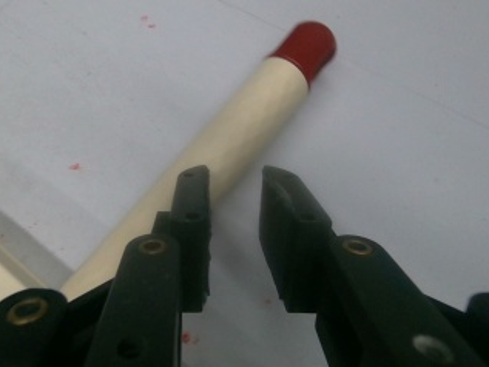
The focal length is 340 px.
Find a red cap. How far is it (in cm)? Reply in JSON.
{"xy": [307, 50], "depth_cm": 14.3}
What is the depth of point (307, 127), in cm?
14.7
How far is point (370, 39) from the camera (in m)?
0.17
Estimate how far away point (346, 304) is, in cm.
6.1
